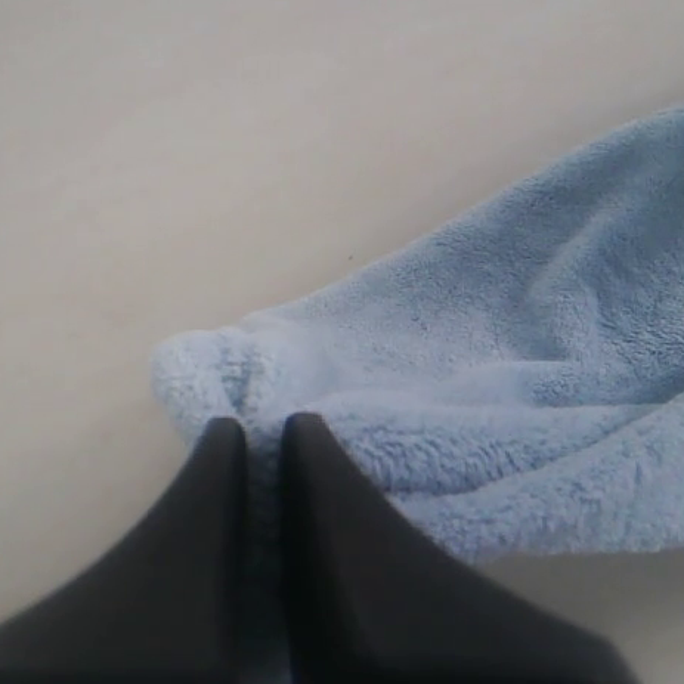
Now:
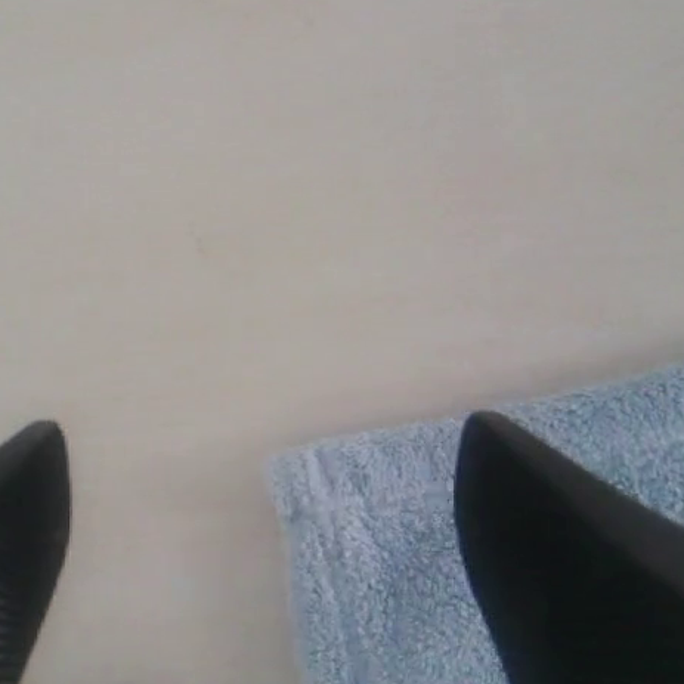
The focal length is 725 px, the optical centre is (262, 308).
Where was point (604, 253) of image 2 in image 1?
[173, 120]
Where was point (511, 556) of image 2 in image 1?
on the gripper
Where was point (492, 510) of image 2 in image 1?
on the gripper
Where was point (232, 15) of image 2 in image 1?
out of view
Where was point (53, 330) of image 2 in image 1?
out of view
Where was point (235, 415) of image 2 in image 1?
out of view
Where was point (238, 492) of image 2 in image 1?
[3, 296]
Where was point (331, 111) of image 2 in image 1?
[23, 96]
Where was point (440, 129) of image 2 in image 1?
[83, 88]
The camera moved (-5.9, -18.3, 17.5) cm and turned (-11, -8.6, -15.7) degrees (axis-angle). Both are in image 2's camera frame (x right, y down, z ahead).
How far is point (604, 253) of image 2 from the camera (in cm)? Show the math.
Same point in image 1: (173, 120)
Lens distortion: small
Corrected for the turn = (173, 120) rotated by (11, 8.6, 15.7) degrees = (357, -40)
Shift in y = -40 - 253 = -293 px
Pixels from centre = -40 - 308 = -348 px
Depth = (focal length * move down - pixels from centre * move ahead) / shift = (725 * (-18.3) - (-348) * 17.5) / (-293) = (-13267.5 - (-6090)) / (-293) = -7177.5 / (-293) = 24.5 cm
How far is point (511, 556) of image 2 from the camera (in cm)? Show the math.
Same point in image 1: it moves with the camera, so can't triangulate
Depth ~ 10.1 cm
